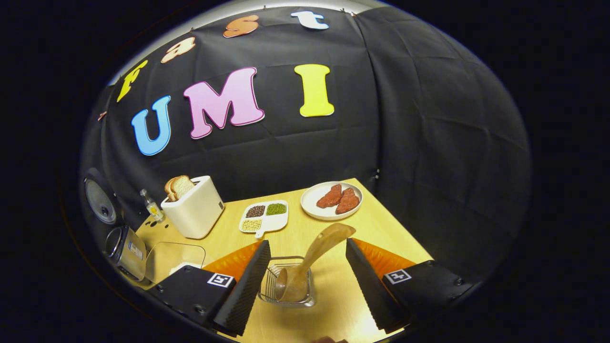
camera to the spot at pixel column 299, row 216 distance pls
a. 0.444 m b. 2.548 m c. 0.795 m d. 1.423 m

a

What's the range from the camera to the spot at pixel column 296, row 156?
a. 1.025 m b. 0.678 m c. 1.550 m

b

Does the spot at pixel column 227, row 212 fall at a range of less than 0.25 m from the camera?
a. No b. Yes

a

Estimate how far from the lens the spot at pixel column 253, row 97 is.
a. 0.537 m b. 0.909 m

a

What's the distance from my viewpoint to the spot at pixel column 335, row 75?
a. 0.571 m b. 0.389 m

a

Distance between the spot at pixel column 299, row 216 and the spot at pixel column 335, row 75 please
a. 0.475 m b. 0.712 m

b

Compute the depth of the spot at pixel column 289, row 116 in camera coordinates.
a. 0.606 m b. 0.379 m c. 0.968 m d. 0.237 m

a

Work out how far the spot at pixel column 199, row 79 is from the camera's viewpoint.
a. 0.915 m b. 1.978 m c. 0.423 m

c

